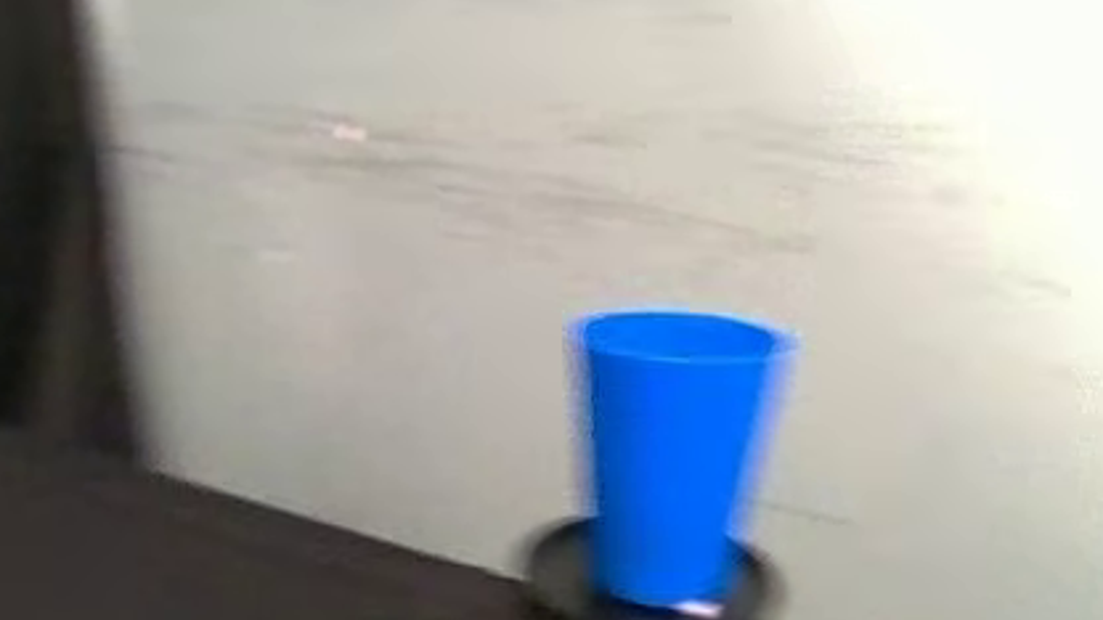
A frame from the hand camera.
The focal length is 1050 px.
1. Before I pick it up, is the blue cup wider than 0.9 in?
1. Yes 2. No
1
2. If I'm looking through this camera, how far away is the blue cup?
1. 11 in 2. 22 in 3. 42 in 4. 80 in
1
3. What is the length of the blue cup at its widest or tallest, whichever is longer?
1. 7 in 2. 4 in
2
